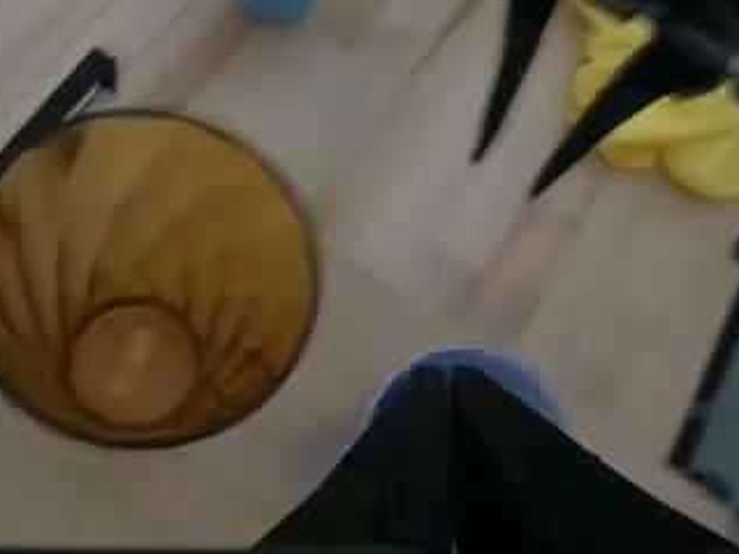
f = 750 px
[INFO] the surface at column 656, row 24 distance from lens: 27.5 cm
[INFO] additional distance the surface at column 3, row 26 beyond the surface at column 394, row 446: 43.0 cm
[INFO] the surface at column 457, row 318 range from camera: 55.9 cm
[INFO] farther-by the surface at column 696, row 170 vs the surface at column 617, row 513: 57.8 cm
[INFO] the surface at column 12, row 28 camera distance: 51.0 cm
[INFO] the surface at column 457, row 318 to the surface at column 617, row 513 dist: 49.8 cm
